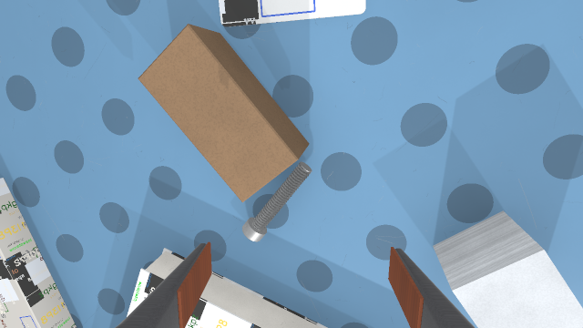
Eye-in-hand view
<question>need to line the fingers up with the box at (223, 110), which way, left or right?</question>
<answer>left</answer>
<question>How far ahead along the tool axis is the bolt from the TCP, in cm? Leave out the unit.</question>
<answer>6.5</answer>
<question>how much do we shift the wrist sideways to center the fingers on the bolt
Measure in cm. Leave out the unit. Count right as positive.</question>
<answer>-1.6</answer>
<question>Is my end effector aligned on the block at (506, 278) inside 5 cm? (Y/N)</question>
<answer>N</answer>
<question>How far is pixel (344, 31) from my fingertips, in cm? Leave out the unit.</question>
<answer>12.9</answer>
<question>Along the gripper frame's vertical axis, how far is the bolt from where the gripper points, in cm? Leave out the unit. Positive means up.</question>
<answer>0.5</answer>
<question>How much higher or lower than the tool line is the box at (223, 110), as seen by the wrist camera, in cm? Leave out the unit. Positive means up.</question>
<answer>6.5</answer>
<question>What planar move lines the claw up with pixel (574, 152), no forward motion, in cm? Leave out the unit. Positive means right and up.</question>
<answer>15.1, 4.2</answer>
